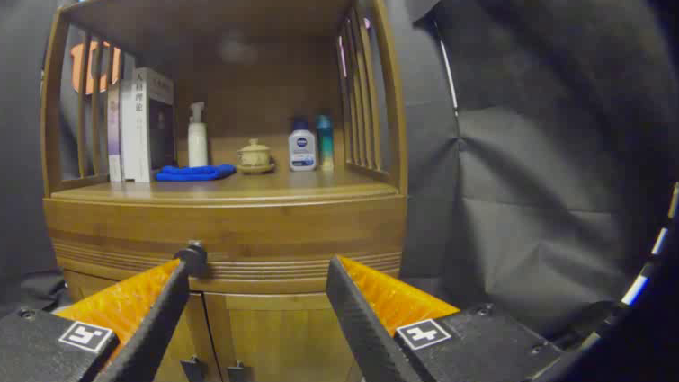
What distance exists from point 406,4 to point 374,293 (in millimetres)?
1151

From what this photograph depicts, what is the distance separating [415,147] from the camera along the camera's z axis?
0.978 meters

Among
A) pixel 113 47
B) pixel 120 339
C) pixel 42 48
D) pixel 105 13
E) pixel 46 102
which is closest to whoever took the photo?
pixel 120 339

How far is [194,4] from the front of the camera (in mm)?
355

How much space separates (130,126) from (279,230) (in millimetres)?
406

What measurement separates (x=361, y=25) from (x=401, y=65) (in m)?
0.572

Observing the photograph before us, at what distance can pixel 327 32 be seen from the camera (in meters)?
0.579

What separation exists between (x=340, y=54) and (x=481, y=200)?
65.5cm

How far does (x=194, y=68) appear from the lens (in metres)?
0.597

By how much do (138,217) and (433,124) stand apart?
91.8 cm

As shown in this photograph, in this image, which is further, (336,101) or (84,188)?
(336,101)

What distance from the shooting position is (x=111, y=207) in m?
0.304

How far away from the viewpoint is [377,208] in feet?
1.197

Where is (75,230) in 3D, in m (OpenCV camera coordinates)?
(-0.378, 0.091, 0.296)

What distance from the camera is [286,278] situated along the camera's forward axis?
1.195 feet

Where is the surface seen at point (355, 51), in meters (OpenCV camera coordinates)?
(0.044, -0.288, 0.478)

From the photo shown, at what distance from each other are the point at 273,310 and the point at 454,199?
2.579ft

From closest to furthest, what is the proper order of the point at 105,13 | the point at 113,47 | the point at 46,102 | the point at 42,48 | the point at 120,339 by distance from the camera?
the point at 120,339 → the point at 46,102 → the point at 105,13 → the point at 113,47 → the point at 42,48

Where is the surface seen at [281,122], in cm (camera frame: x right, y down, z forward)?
(-13.5, -18.7, 66.6)

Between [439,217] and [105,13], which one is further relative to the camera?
[439,217]

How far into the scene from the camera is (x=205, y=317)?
1.187 feet

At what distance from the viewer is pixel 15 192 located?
55.0cm

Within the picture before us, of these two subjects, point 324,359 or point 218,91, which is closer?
point 324,359
